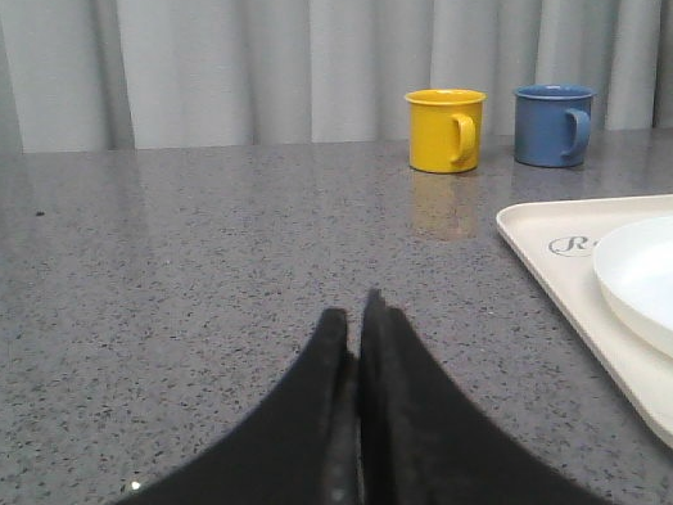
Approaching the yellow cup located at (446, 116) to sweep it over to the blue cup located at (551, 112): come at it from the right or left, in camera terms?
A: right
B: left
B
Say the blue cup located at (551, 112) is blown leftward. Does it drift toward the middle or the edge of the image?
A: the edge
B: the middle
B
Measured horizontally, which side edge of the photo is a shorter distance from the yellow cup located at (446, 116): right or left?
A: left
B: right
B
